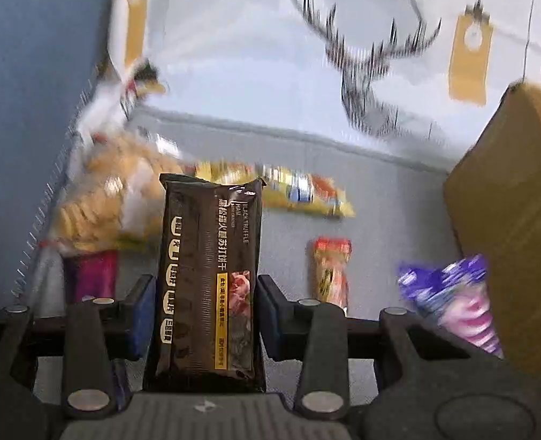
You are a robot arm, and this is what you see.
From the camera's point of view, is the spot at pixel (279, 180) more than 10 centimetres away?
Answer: Yes
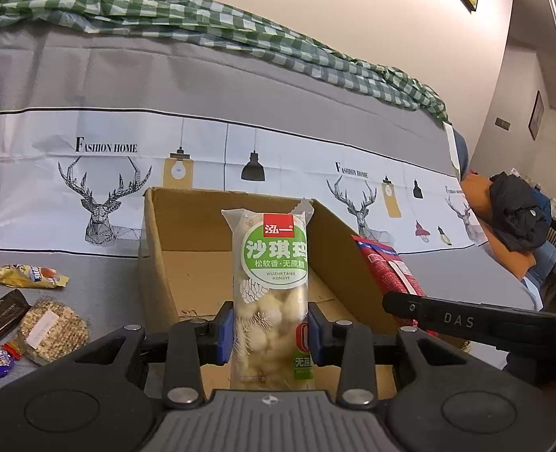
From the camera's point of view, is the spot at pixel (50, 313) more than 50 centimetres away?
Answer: No
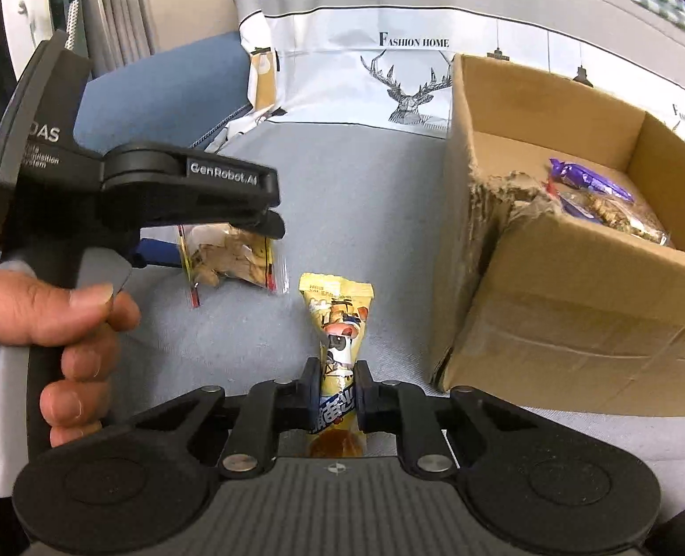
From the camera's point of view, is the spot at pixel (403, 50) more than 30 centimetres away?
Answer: Yes
